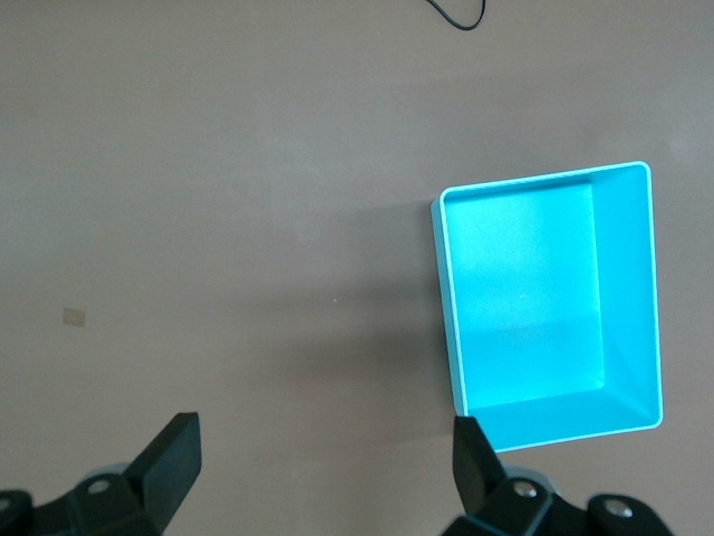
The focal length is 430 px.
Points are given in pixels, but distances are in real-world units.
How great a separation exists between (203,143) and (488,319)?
45.0cm

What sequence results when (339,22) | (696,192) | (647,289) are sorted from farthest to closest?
(696,192) → (339,22) → (647,289)

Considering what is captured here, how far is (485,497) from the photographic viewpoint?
4.40 inches

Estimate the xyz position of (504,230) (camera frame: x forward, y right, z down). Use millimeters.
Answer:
(587, 197, -53)

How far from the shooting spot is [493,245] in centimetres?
58.8

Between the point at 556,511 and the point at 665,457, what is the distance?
0.704 metres

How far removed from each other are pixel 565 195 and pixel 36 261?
71.7 cm

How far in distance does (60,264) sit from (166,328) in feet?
0.536

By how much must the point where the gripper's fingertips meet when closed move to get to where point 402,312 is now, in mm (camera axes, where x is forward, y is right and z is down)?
(432, 69, -2)

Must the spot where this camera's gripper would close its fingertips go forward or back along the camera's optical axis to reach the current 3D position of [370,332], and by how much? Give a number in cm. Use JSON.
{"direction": "forward", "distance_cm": 43.3}

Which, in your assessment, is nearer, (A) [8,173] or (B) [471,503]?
(B) [471,503]

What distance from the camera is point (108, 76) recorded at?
54.9 centimetres

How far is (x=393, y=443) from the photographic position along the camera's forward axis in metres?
0.615

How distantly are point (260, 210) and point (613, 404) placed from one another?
1.729 ft

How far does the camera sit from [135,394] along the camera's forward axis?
596 millimetres

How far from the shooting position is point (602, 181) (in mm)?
557

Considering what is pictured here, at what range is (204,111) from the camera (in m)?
0.558

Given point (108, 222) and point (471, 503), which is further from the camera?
point (108, 222)

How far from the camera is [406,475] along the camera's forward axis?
0.621 metres

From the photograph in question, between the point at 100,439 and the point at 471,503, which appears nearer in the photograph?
the point at 471,503

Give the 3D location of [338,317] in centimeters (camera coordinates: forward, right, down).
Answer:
(59.3, -2.9, 6.6)

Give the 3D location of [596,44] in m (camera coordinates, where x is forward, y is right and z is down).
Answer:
(0.565, 0.313, -0.298)

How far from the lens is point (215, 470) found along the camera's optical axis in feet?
2.006

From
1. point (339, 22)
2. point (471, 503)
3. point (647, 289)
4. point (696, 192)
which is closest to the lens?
point (471, 503)

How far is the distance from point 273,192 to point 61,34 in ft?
1.082

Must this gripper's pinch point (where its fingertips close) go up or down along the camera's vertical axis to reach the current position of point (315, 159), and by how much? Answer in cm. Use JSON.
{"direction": "up", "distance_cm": 20.5}

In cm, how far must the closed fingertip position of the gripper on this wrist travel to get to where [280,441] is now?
49.3
